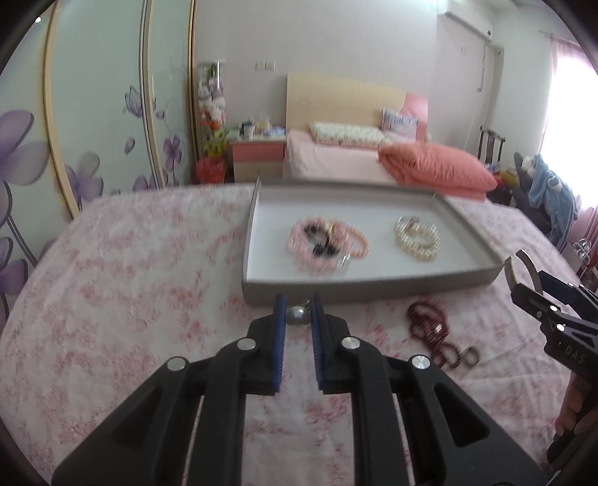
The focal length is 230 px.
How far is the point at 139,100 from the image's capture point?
90.4 centimetres

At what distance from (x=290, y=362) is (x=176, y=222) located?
0.25 m

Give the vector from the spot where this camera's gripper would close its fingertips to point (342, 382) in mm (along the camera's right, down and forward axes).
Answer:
(14, 9, -69)

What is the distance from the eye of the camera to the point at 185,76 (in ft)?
4.65

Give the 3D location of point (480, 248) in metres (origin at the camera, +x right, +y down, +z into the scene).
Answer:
(0.272, 0.007, 0.264)

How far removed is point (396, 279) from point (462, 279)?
3.89 inches

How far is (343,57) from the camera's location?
1594 mm

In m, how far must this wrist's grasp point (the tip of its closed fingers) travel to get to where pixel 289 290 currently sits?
0.06

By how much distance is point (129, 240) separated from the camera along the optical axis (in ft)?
0.86

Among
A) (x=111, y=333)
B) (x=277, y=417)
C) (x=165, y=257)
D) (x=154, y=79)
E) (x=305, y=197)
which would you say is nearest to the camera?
(x=277, y=417)

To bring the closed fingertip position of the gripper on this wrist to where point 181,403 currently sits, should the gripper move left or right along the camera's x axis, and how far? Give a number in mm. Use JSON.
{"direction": "left", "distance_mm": 33}

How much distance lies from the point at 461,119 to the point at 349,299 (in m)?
3.09

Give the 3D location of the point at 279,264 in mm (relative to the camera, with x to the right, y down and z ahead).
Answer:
(-21, 22, 248)

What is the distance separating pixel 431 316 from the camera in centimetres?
19.8

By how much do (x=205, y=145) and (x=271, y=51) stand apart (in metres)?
1.08

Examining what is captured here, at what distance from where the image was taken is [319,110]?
1861 millimetres

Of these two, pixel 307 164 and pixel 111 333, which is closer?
pixel 111 333

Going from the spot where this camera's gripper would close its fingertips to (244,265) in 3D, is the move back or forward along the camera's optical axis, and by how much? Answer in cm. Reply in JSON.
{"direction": "forward", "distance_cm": 6.9}

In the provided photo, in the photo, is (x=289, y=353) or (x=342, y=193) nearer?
(x=289, y=353)

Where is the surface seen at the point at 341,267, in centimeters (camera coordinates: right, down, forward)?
(4.7, 2.5, 24.4)

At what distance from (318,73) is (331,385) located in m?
2.31

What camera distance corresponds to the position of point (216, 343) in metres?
0.17

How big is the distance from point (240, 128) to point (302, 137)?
578 millimetres

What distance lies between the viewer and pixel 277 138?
1770mm

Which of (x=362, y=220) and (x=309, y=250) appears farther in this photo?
(x=362, y=220)

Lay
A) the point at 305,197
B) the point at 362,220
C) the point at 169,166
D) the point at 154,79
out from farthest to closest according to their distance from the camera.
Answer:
the point at 169,166 > the point at 154,79 > the point at 305,197 > the point at 362,220

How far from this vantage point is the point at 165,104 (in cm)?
120.5
